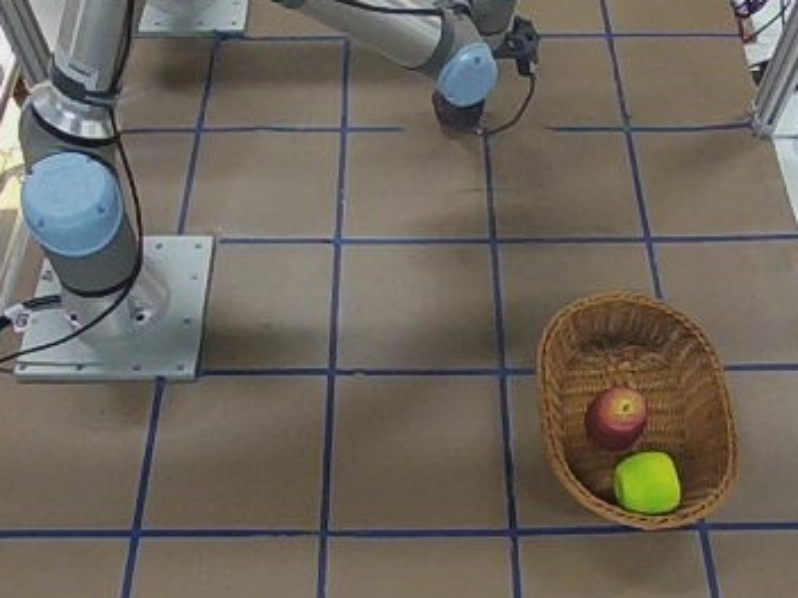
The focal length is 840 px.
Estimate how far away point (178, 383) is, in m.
1.177
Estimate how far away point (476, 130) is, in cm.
136.5
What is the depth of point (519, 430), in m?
1.136
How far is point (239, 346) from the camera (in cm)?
121.0
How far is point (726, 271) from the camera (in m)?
1.264
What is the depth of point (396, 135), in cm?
141.8
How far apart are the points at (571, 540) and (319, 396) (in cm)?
39.1
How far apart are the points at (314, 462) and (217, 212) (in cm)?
47.8
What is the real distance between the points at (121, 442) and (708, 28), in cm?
127.8
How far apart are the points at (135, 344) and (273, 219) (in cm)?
30.5
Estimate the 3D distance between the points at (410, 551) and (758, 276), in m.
0.678
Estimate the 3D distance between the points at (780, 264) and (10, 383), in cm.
114.1
